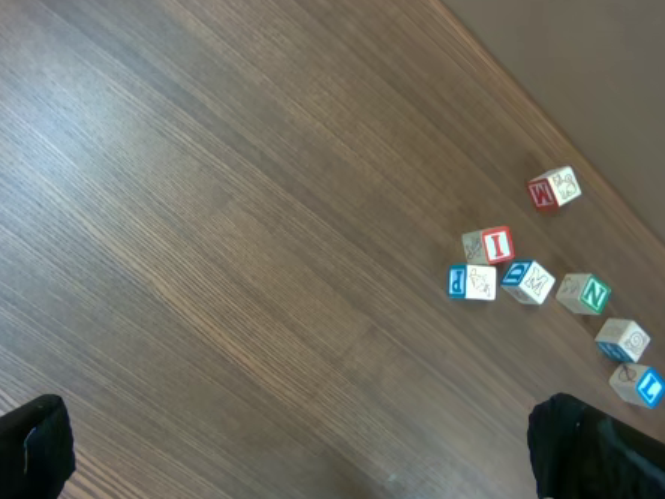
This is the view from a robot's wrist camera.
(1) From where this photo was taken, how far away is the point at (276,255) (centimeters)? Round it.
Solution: 41 cm or so.
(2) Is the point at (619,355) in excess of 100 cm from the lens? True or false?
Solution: False.
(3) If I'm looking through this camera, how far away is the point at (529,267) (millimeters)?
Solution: Around 454 mm.
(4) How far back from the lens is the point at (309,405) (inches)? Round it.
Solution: 16 in from the camera.
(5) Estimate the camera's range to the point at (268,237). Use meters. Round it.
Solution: Maybe 0.41 m.
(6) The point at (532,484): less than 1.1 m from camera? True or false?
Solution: True.
